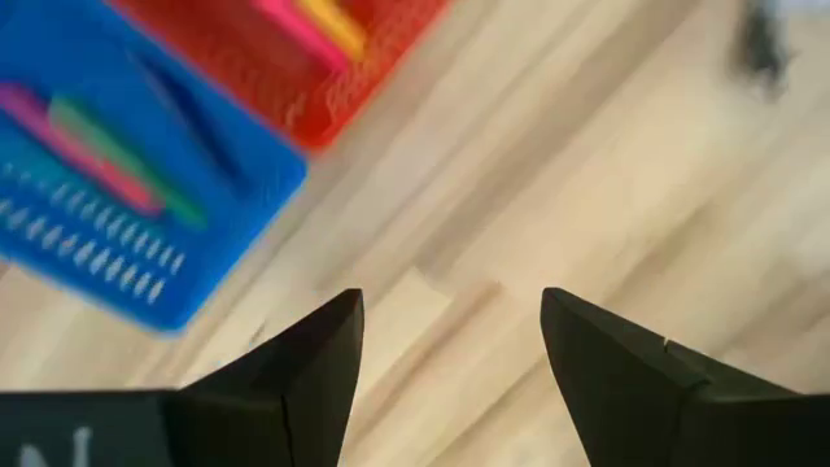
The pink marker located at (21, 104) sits 227 mm from the gripper's fingertips.
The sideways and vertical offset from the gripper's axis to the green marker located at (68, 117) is 177 mm left and 42 mm up.
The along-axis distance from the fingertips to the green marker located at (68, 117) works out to 108 mm.
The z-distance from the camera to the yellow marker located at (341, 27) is 192 mm.
